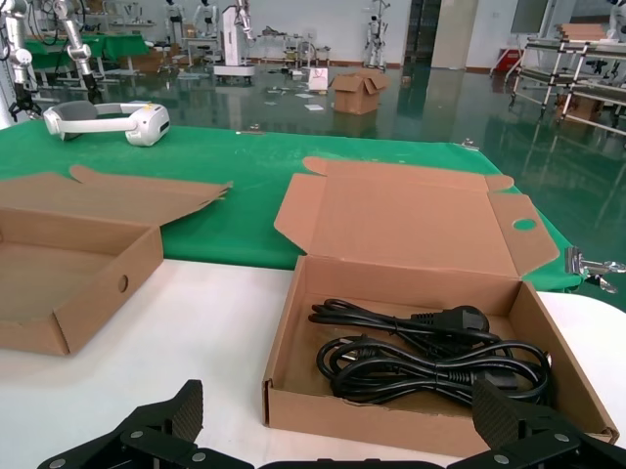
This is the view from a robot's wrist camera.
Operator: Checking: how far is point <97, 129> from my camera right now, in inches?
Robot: Roughly 31.6 inches.
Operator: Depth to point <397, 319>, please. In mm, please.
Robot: It's roughly 372 millimeters from the lens.
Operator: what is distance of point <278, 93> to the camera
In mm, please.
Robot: Point <278, 93> sits about 4962 millimeters away.
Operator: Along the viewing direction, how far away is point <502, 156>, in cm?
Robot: Estimated at 329.6 centimeters.
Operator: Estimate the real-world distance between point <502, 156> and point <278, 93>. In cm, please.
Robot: Estimated: 292.1 centimeters.
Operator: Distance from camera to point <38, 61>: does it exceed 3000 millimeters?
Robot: Yes
